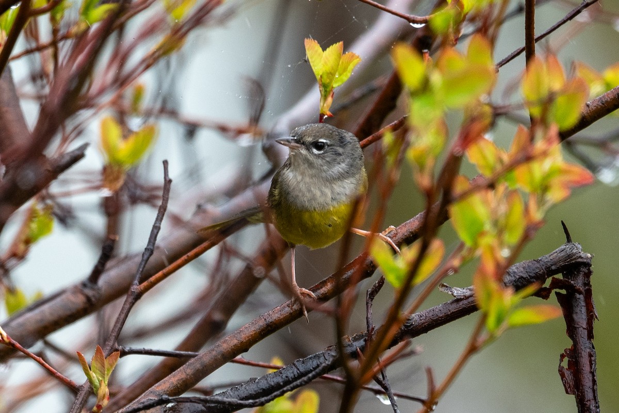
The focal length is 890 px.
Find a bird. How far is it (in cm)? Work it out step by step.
Position in the image: (315, 192)
Edges: (293, 290), (339, 129)
Size in pixels = sqrt((339 - 293)**2 + (290 - 129)**2) = 167 px
Real size ~ 8.0 cm
Distance = focal length * real size / size in pixels = 890 * 8.0 / 167 = 42.6 cm
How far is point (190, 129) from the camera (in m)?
0.483
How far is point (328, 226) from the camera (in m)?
0.402
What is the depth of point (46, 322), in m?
0.380
